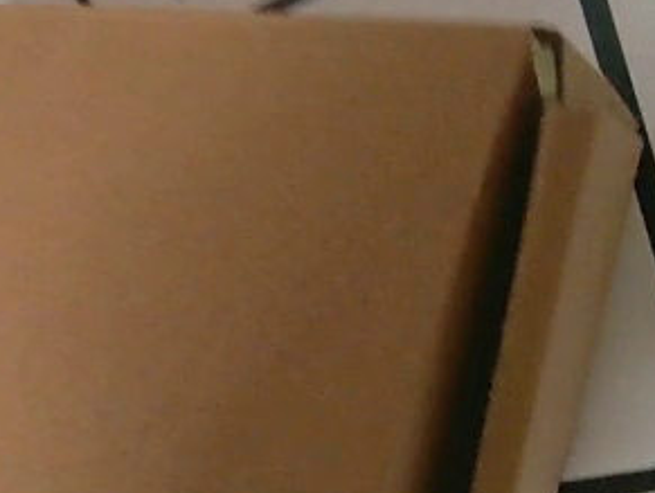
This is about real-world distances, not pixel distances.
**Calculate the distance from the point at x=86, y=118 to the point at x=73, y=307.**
Best guess: 2.9 cm.

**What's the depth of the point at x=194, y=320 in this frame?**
The camera is 11.6 cm from the point at x=194, y=320.

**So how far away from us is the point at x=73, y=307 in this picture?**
The depth is 12.3 cm.

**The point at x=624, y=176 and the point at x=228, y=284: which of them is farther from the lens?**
The point at x=624, y=176 is further away.

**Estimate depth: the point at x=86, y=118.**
About 13.1 cm from the camera.

